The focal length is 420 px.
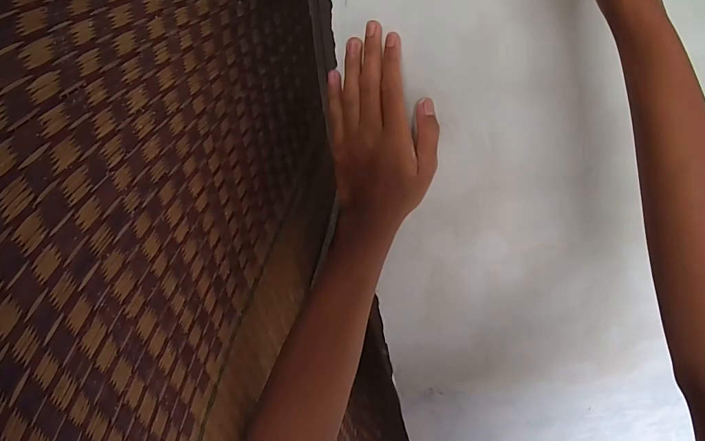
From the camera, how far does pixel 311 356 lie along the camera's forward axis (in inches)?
13.84

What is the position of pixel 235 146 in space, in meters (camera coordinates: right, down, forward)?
(-0.107, -0.064, 0.366)

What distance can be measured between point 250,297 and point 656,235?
1.108 feet

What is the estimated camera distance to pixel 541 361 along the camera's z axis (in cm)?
50.7

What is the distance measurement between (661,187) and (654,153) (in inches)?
0.82

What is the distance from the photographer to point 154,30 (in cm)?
23.7

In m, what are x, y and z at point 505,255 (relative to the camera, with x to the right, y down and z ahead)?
(0.160, 0.038, 0.424)

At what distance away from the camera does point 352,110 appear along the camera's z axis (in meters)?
0.354

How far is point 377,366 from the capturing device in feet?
2.633

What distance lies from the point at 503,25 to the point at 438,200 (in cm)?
18.0

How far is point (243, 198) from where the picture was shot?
382 mm

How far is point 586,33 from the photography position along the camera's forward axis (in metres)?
0.287

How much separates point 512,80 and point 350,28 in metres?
0.145

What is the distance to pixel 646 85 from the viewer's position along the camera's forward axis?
186 mm

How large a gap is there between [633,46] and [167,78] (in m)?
0.296

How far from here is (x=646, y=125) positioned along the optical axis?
0.637 ft

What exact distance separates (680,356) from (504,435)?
0.518 metres

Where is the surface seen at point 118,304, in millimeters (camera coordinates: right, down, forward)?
(-133, 46, 208)
